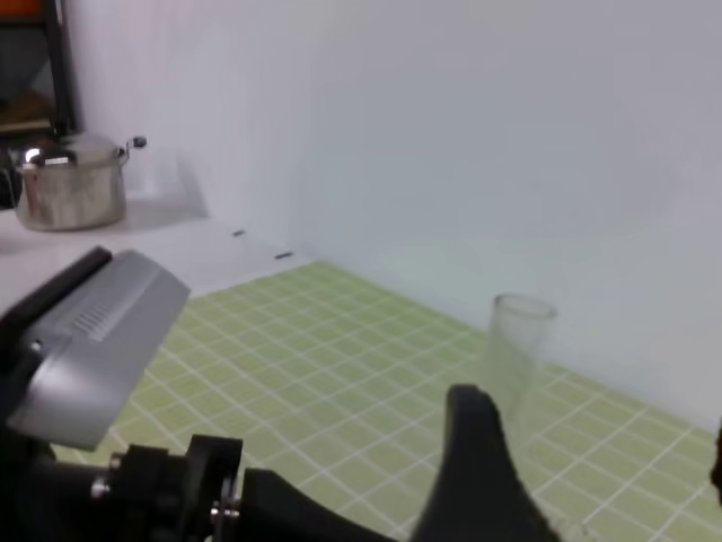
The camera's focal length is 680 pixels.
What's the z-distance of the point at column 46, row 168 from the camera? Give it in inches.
47.9

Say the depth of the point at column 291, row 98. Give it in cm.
107.7

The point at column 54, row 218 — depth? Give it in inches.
49.4

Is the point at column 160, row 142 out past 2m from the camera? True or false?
false

